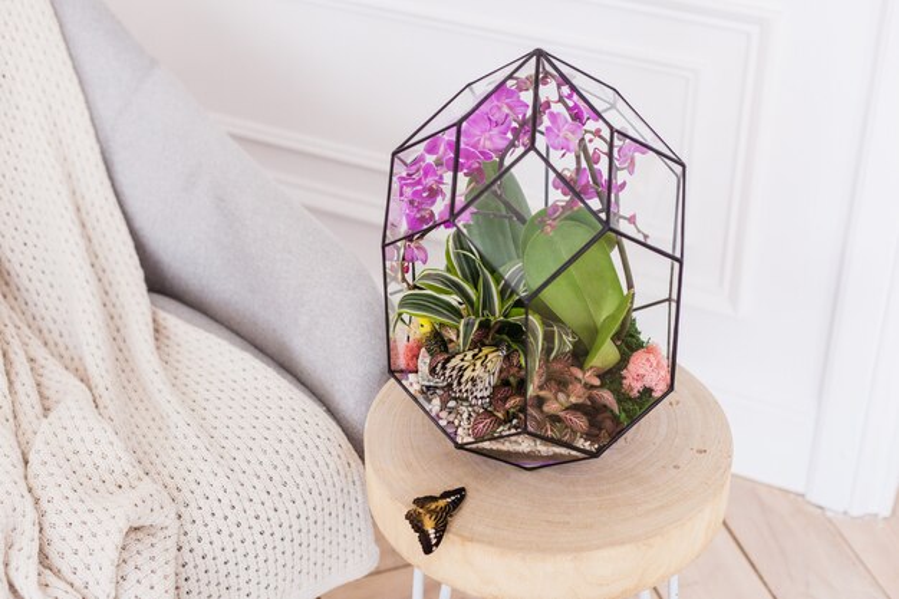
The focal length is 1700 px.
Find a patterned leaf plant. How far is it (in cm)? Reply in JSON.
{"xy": [480, 303], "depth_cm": 142.9}
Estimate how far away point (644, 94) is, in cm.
190.6
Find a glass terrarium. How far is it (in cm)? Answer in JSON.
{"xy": [533, 263], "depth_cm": 137.4}
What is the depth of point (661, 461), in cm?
147.7
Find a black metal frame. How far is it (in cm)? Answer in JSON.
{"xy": [569, 262], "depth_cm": 135.4}
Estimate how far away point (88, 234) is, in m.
1.798
